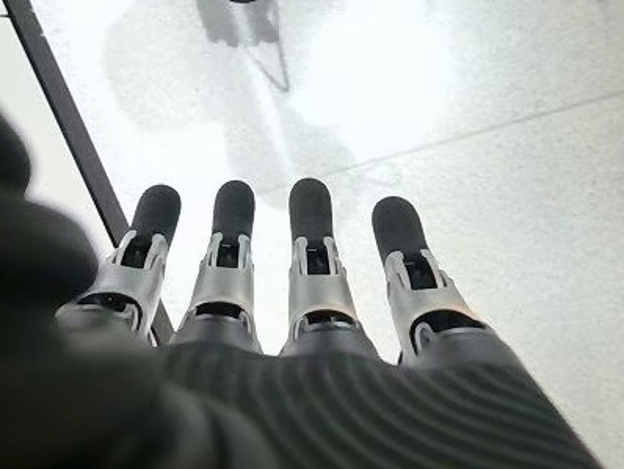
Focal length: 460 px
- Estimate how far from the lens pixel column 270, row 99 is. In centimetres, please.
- It's 57.3 centimetres away.
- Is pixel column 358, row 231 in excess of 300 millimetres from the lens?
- yes
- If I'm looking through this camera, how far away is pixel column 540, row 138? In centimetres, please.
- Around 57.6 centimetres.
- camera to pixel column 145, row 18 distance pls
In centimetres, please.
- I'd say 53.4 centimetres.
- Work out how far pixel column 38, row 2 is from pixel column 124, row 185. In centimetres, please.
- Roughly 25.8 centimetres in a straight line.
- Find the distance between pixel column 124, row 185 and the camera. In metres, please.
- Roughly 0.619 metres.
